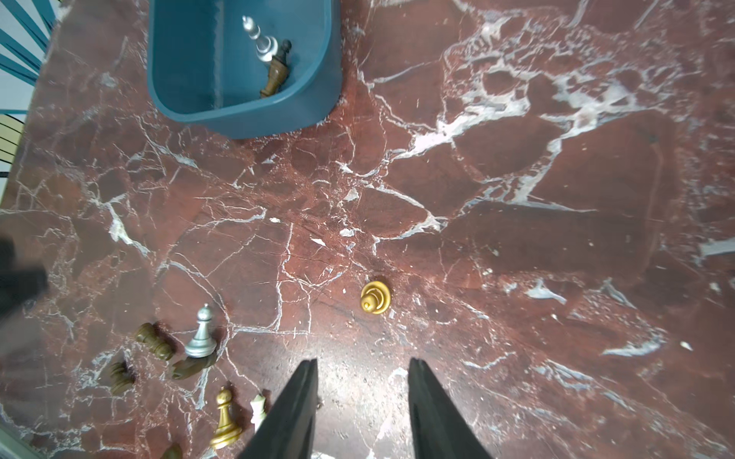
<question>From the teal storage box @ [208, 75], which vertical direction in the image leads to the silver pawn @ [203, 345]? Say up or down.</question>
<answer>down</answer>
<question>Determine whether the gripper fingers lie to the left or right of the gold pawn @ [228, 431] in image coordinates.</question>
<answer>right</answer>
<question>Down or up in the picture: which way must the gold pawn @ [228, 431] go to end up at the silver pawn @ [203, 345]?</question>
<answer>up</answer>
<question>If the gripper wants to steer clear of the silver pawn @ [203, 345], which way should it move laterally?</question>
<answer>right</answer>
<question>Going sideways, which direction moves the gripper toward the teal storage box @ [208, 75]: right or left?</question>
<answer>left</answer>
